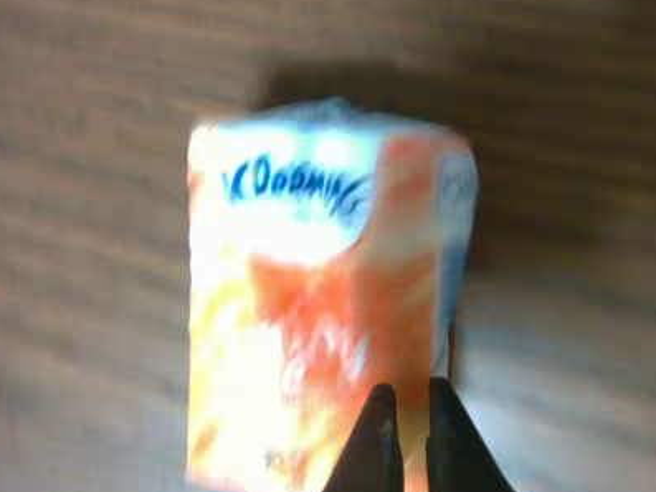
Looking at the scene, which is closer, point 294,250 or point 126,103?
point 294,250

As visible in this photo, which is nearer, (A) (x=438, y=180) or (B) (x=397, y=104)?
(A) (x=438, y=180)

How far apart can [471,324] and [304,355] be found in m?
0.04

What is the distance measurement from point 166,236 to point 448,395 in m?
0.08

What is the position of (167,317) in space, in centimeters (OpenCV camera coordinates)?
(-4.0, 1.8, 14.2)

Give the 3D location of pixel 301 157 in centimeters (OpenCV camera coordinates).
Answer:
(-0.4, -1.5, 9.5)

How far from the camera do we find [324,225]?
3.74 inches

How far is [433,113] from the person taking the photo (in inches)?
4.55

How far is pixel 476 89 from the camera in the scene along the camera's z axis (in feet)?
0.37

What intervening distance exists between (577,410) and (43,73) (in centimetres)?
15.2

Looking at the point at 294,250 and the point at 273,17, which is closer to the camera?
the point at 294,250

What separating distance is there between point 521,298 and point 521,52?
0.176 feet

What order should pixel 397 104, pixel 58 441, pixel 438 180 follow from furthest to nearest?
1. pixel 58 441
2. pixel 397 104
3. pixel 438 180

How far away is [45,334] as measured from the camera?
152mm

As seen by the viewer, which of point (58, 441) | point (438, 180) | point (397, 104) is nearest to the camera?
point (438, 180)

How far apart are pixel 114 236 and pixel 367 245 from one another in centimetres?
7.7

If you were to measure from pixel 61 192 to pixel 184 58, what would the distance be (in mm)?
47

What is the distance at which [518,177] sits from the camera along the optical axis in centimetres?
11.3

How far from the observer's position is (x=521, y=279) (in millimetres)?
116

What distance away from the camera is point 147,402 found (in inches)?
5.79

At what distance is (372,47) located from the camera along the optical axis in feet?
0.38

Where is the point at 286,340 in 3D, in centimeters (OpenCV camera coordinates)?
(-0.7, 1.8, 10.2)

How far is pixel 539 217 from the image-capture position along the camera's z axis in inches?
4.43
